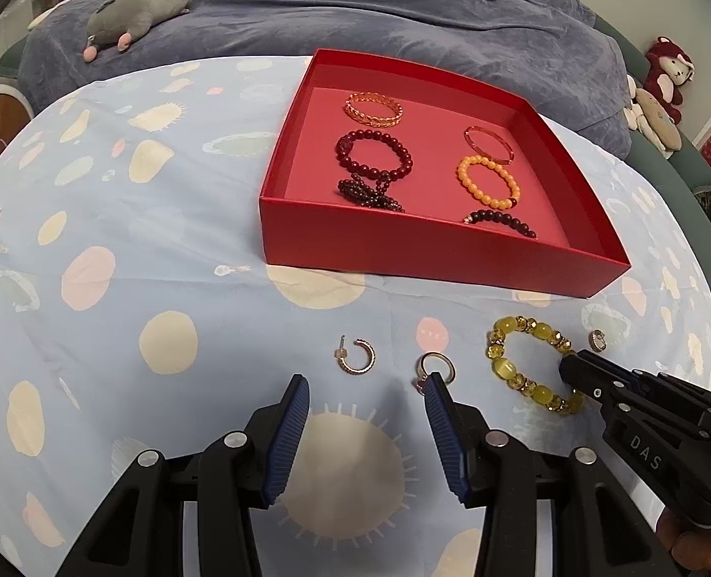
Please tell me the depth of point (538,411) as seen from the camera.
[A] 36 mm [B] 296 mm [C] 72 mm [D] 147 mm
[D] 147 mm
i need the depth for point (496,353)
[A] 662 mm [B] 1357 mm [C] 323 mm [D] 158 mm
[D] 158 mm
Point (372,328) is how far from the camera?
[A] 157 mm [B] 57 mm [C] 95 mm
[A] 157 mm
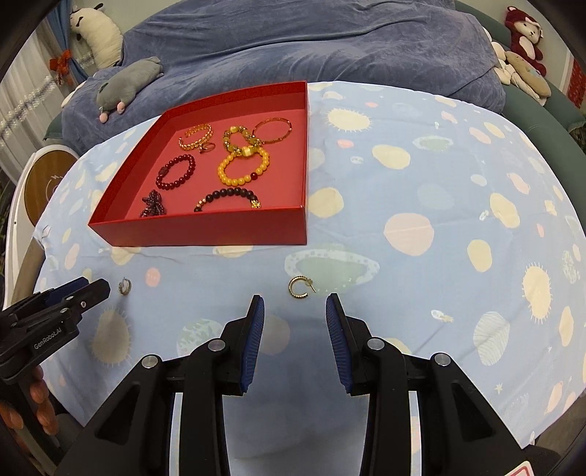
Please tell me the depth of point (209,81) as seen from the camera.
[A] 167 mm [B] 329 mm [C] 84 mm [D] 651 mm
[D] 651 mm
i need the depth for point (458,260)
[A] 81 mm [B] 163 mm [C] 329 mm
[B] 163 mm
Point (186,273) is how far from the camera?
[A] 188 mm [B] 356 mm
[A] 188 mm
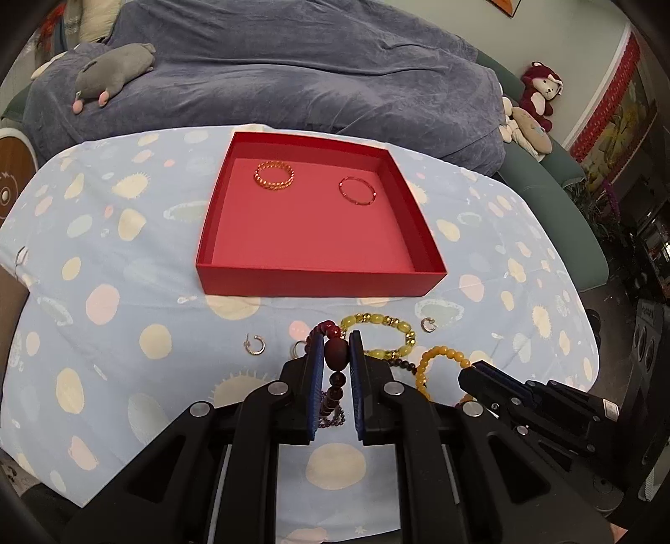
Please tell me the depth of point (220,154) as seen from the camera.
[A] 163 mm [B] 76 mm [C] 750 mm [D] 349 mm
[D] 349 mm
i need the depth for point (549,279)
[A] 410 mm [B] 849 mm
[A] 410 mm
Point (392,463) is how far from the camera?
[A] 124 mm [B] 180 mm
[B] 180 mm
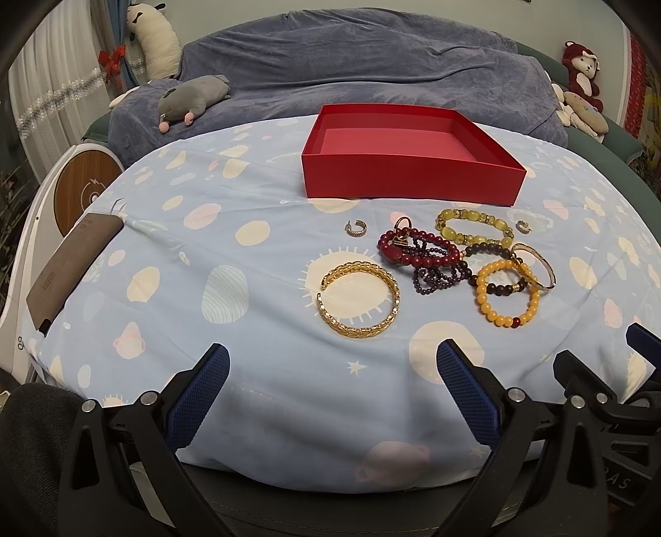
Please tell me the depth of point (371,158) as seen from the camera.
[A] 362 mm [B] 216 mm [C] 1010 mm [D] 604 mm
[B] 216 mm
i need the depth for point (494,234)
[A] 392 mm [B] 210 mm
[B] 210 mm
Point (514,323) is how far from the camera?
[A] 145 mm [B] 313 mm
[A] 145 mm
